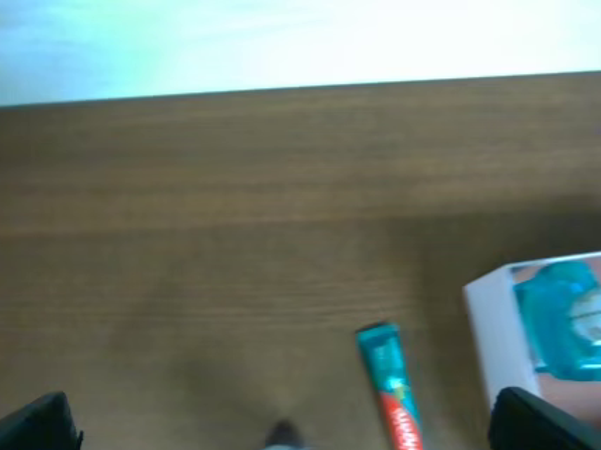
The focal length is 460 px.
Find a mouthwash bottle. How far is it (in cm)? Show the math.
Position in the image: (583, 314)
Endpoints: (588, 267), (588, 380)
Span in the image = 380 - 267 = 113 px
Actual span ≈ 7.1 cm
Depth = focal length × actual span / span in the image = 460 × 7.1 / 113 = 28.9 cm
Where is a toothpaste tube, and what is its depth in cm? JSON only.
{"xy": [377, 337], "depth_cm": 40.9}
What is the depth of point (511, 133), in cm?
45.3
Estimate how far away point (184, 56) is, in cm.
43.8
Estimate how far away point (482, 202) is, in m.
0.438
